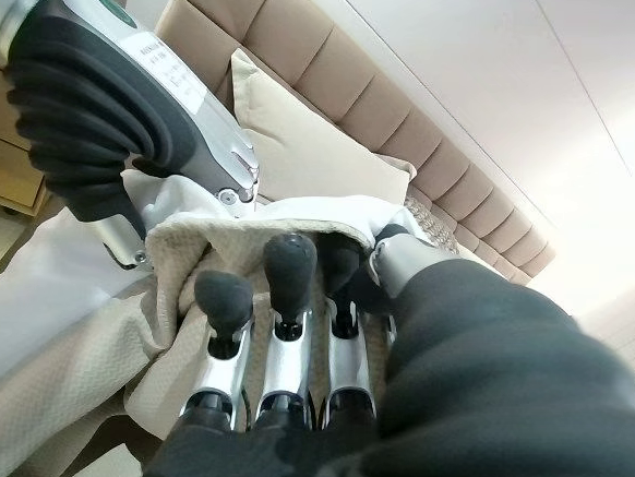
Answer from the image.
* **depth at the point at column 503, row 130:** 1382 millimetres
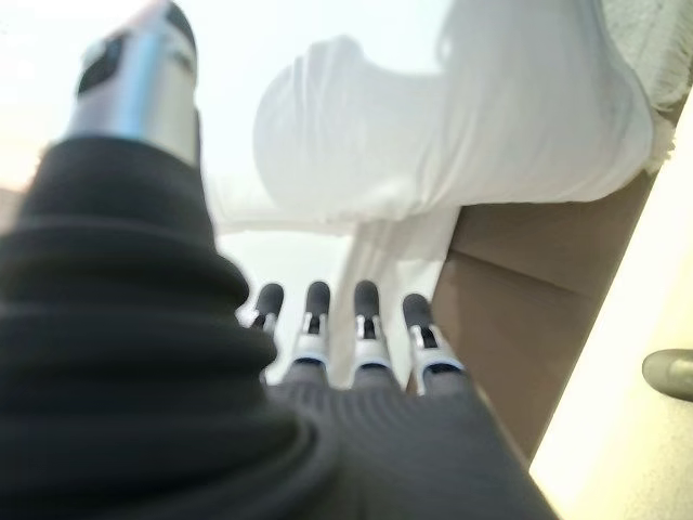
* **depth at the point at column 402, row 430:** 74 millimetres
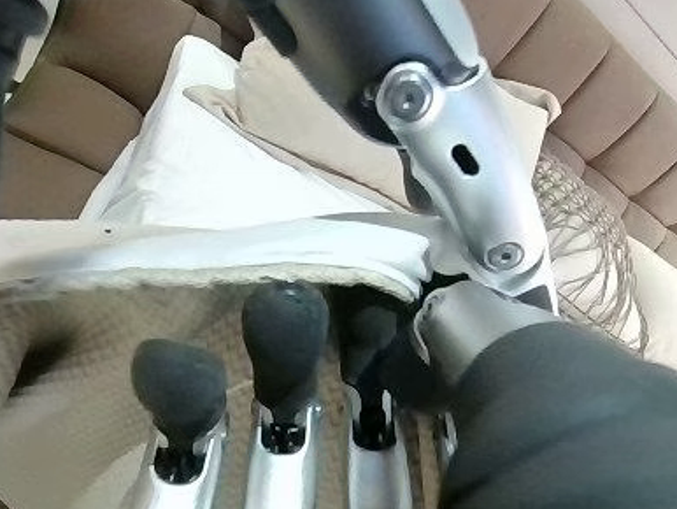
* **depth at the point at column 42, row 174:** 715 millimetres
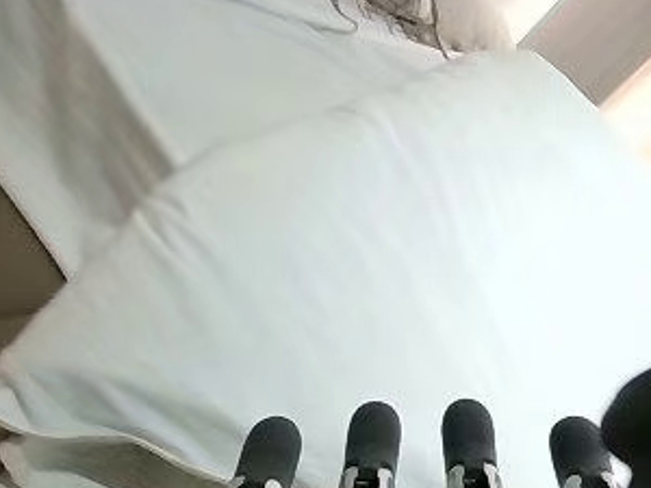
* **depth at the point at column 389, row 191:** 571 millimetres
